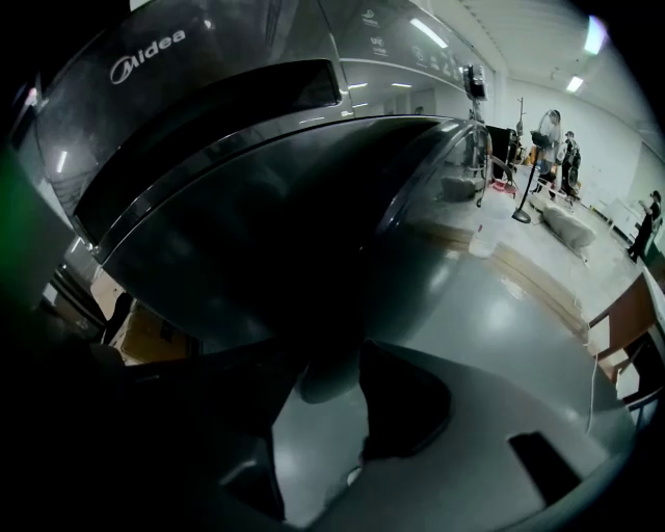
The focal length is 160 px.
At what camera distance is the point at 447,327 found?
0.560 m

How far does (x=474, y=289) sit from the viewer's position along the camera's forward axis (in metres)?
0.630

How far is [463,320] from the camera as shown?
55.6cm
